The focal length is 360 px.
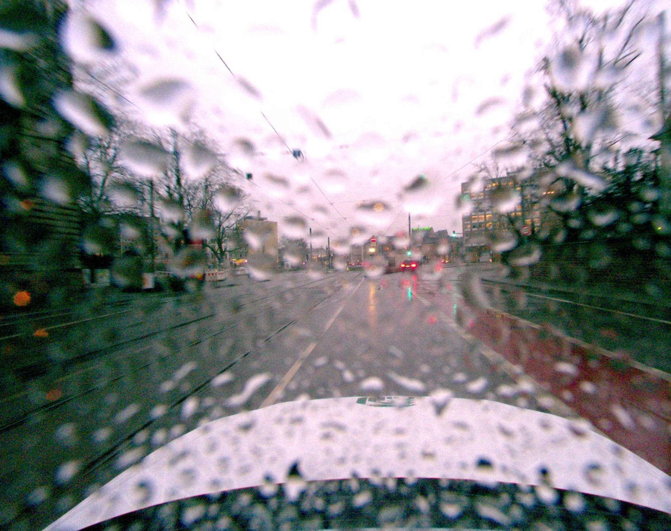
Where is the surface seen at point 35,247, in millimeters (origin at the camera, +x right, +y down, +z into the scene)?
(-16359, -1025, 22076)

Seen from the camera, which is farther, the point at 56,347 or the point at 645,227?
the point at 645,227

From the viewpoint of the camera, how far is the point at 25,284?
21412 mm

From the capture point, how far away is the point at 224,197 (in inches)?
1030

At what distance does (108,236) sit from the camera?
103 ft

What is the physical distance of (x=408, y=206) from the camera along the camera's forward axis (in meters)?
40.0

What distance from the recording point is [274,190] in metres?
14.3

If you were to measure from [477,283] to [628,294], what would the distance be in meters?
10.1

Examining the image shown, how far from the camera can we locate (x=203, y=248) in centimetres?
2883

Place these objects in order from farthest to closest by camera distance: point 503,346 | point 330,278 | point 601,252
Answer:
point 330,278
point 601,252
point 503,346

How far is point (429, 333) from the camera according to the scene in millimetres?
7336

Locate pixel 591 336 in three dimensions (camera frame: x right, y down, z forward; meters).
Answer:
(4.97, 1.36, 6.32)

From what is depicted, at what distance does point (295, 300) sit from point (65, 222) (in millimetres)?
17761

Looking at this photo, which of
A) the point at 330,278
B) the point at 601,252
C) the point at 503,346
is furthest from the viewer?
the point at 330,278

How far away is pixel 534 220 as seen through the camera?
810 inches

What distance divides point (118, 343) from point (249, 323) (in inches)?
109

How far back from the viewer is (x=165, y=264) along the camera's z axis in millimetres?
42840

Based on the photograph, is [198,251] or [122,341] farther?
[198,251]

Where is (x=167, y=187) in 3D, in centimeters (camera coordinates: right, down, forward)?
(-1128, -528, 2608)

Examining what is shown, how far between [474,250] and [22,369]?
2146cm

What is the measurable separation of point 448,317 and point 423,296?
567 centimetres

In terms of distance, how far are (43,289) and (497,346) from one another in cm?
2507
